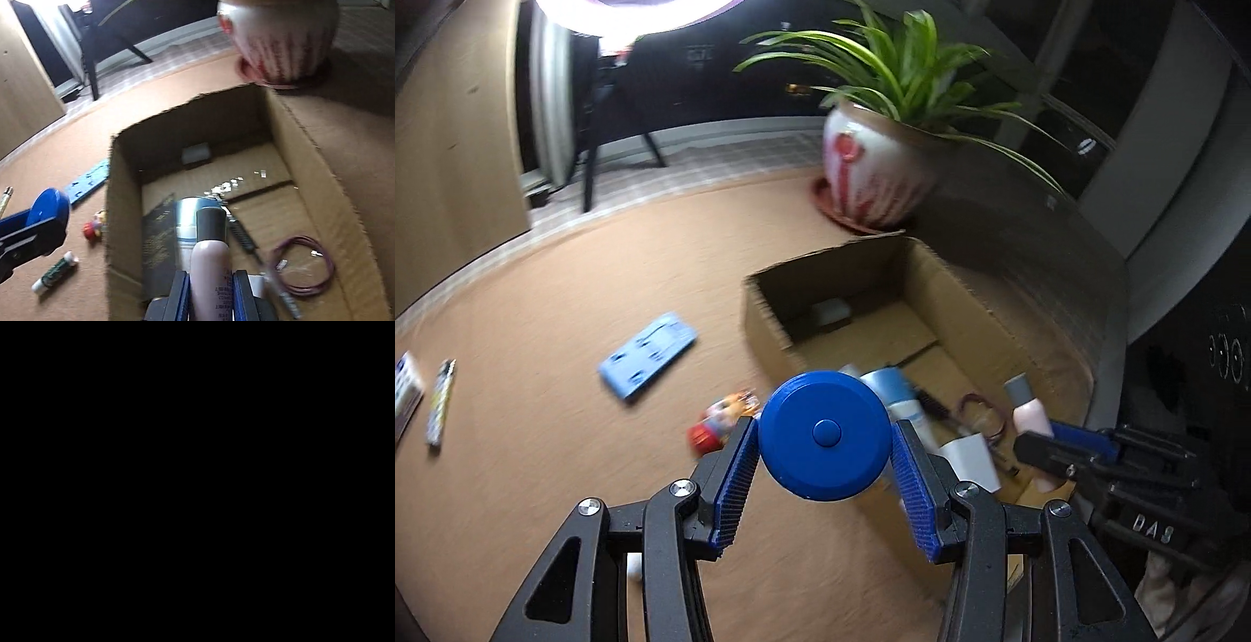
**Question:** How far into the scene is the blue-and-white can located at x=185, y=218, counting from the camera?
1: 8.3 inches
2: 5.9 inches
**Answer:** 1

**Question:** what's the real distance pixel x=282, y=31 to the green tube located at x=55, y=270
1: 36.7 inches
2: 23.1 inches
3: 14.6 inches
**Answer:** 3

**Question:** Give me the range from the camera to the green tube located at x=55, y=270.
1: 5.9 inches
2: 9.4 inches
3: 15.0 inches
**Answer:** 2

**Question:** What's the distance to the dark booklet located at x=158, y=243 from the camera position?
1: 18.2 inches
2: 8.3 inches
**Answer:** 2

